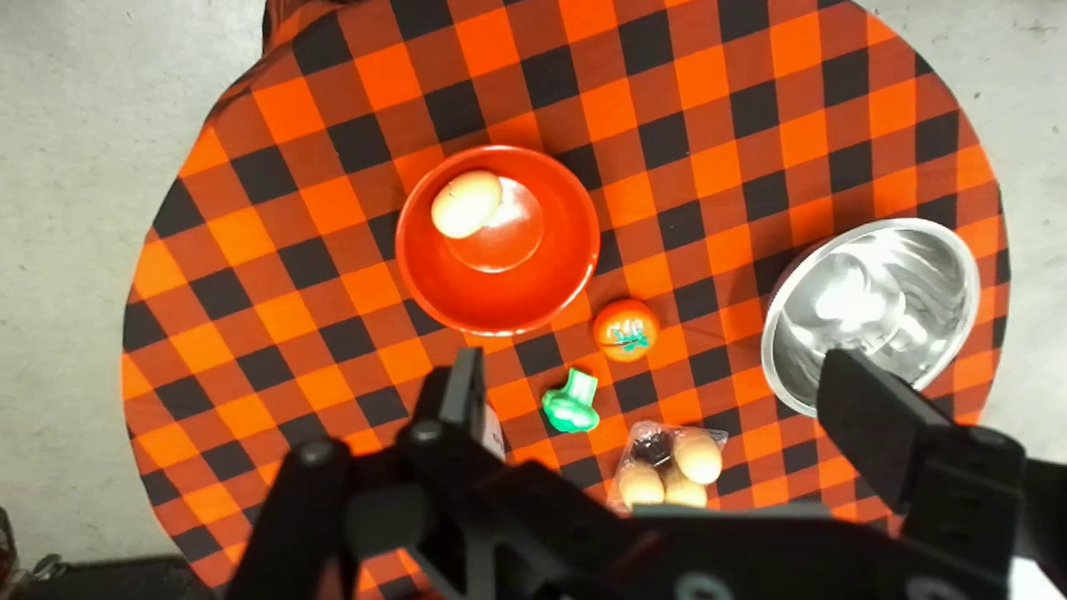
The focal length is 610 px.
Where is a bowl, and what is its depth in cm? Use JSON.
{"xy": [500, 292], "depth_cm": 55.5}
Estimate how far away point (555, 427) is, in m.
0.614
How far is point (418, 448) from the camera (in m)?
0.110
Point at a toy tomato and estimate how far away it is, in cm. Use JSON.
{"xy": [625, 330], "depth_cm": 55.8}
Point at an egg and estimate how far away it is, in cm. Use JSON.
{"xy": [467, 204], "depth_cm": 49.1}
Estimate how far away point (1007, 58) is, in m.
1.210
